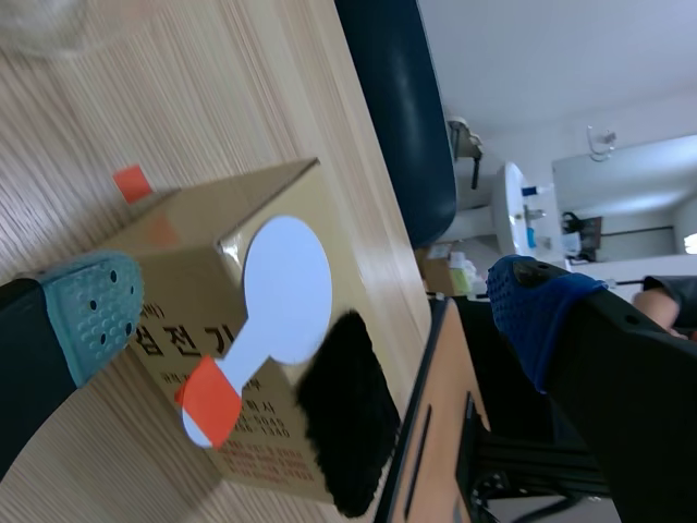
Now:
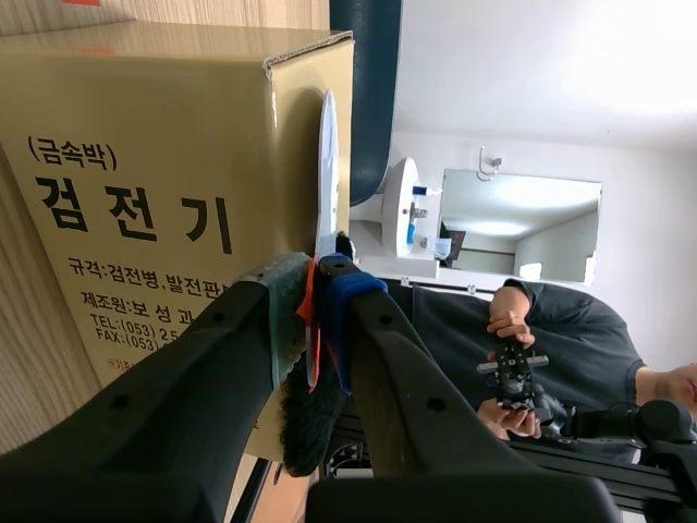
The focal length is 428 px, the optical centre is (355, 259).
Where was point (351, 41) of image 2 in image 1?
[317, 165]
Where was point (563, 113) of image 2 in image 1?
[678, 62]
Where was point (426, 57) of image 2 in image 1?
[498, 60]
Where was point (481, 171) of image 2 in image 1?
[594, 152]
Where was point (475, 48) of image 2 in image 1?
[547, 34]
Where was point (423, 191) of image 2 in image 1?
[533, 190]
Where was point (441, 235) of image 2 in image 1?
[569, 230]
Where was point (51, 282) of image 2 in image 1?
[157, 389]
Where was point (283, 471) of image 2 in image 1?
[414, 507]
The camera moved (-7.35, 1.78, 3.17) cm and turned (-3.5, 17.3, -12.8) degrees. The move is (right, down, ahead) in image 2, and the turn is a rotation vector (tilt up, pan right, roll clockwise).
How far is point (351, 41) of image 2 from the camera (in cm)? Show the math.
Match in image 1: (317, 165)
Lens distortion: small
Corrected for the turn = (317, 165) rotated by (3.5, -17.3, 12.8) degrees = (206, 108)
Shift in x = 206 − 351 = -145 px
Pixels from centre = 206 − 355 = -149 px
Depth = (focal length × move right − pixels from centre × move ahead) ÷ shift = (428 × (-7.35) − (-149) × 3.17) ÷ (-145) = (-3145.8 − (-472.33)) ÷ (-145) = -2673.47 ÷ (-145) = 18.4 cm
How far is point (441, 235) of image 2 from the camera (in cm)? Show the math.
Match in image 1: (569, 230)
Lens distortion: small
Corrected for the turn = (569, 230) rotated by (3.5, -17.3, 12.8) degrees = (430, 238)
Shift in x = 430 − 441 = -11 px
Pixels from centre = 430 − 355 = 75 px
Depth = (focal length × move right − pixels from centre × move ahead) ÷ shift = (428 × (-7.35) − 75 × 3.17) ÷ (-11) = (-3145.8 − 237.75) ÷ (-11) = -3383.55 ÷ (-11) = 307.6 cm
